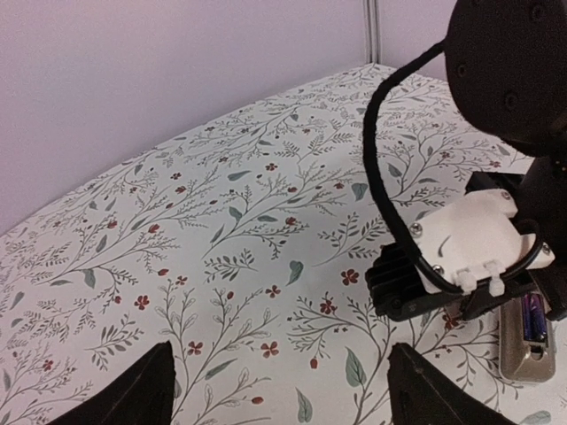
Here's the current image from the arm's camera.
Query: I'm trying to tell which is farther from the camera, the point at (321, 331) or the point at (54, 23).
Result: The point at (54, 23)
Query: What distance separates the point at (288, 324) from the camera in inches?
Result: 9.1 inches
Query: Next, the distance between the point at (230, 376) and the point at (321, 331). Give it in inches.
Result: 3.1 inches
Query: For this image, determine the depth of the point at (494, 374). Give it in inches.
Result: 6.4 inches
